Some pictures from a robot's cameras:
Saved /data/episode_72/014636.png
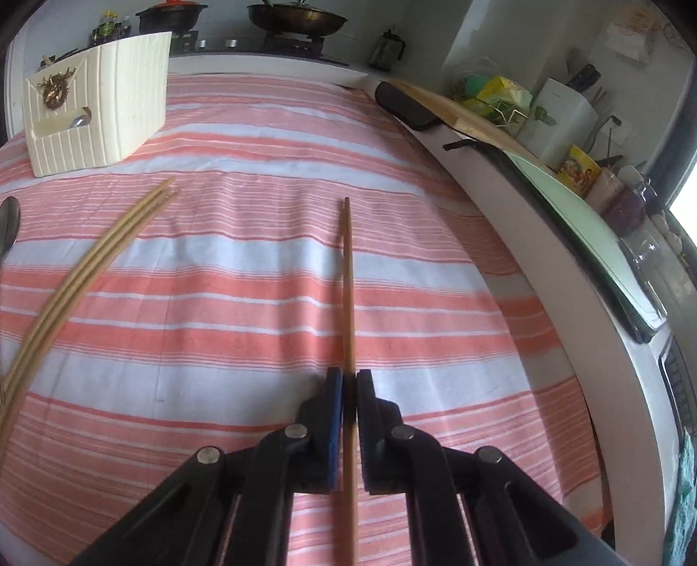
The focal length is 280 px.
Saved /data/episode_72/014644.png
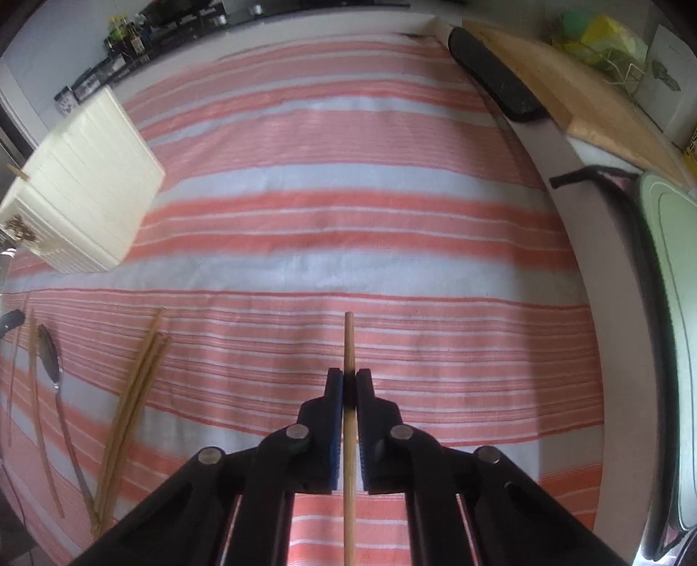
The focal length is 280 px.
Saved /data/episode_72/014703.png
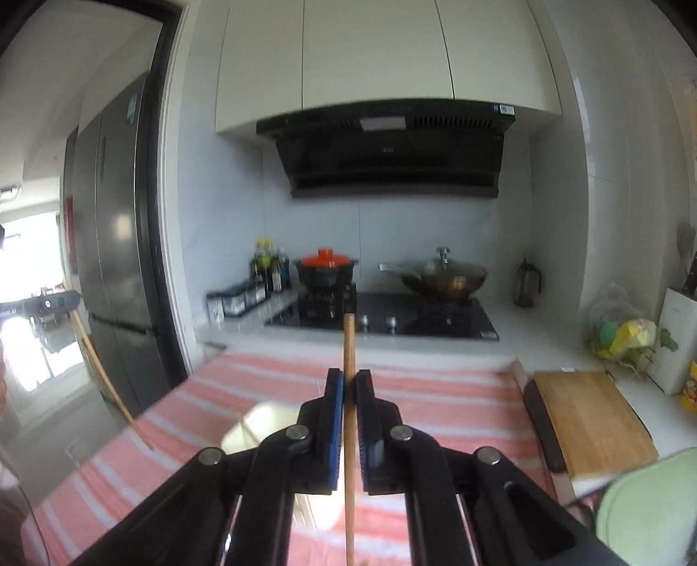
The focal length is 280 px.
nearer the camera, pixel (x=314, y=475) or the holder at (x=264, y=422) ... pixel (x=314, y=475)
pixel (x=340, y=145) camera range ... 996 mm
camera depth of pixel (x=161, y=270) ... 782 mm
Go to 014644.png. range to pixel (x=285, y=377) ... 142 mm
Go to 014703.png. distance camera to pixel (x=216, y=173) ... 965 mm
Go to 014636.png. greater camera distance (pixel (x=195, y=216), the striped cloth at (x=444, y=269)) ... the striped cloth at (x=444, y=269)
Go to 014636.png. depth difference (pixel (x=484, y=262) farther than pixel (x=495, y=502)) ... 180 mm
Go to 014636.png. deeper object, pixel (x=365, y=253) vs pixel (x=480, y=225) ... pixel (x=480, y=225)
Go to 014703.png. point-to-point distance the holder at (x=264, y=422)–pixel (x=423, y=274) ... 622 mm
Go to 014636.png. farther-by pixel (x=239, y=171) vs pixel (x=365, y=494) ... 118 mm
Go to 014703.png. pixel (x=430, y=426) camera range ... 494 mm
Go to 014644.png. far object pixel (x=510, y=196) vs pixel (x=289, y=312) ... pixel (x=510, y=196)
